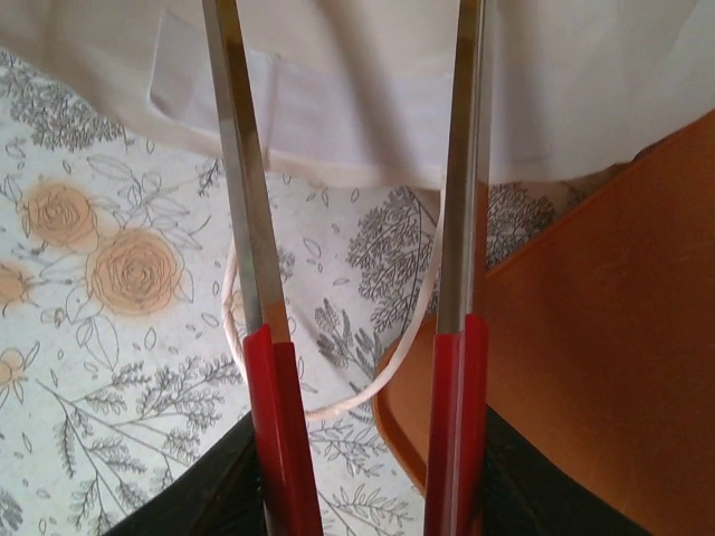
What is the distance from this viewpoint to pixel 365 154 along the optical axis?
197mm

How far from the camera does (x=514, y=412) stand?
0.696 feet

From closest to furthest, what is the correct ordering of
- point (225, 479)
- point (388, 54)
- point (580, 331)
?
1. point (225, 479)
2. point (388, 54)
3. point (580, 331)

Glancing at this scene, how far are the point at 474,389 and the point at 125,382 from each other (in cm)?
17.6

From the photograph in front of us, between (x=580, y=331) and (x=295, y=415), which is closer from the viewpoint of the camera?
(x=295, y=415)

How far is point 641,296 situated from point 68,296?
10.84 inches

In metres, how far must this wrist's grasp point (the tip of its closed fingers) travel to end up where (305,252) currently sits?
0.119

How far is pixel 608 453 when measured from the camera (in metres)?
0.218

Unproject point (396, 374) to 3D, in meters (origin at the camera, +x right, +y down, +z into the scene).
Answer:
(0.017, 0.048, 0.204)

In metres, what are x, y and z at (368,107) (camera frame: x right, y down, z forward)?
(0.004, -0.074, 0.194)

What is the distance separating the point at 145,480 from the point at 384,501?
4.38 inches

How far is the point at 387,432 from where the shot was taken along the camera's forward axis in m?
0.198

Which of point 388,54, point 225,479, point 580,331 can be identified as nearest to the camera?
point 225,479

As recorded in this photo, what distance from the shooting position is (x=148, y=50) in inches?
7.26

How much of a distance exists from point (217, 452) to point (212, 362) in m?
0.140

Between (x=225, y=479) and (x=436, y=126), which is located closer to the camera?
(x=225, y=479)

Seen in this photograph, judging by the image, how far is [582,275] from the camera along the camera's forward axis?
217 mm

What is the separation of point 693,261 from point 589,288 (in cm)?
6.1

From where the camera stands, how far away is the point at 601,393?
0.714 ft

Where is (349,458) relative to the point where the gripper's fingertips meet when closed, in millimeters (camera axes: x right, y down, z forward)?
(-7, 57, 111)

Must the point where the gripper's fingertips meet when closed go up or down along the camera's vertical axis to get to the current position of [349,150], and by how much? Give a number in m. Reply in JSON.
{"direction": "up", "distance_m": 0.087}

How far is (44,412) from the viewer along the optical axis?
190mm

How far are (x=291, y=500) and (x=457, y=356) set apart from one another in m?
0.036

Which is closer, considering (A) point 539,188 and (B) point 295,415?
(B) point 295,415

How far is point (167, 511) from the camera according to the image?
2.08 inches

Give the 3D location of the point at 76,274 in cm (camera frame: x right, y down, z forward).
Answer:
(-12.6, 0.1, 19.2)

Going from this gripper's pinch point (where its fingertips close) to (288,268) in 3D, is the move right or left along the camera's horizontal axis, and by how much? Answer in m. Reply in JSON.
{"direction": "left", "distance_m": 0.035}
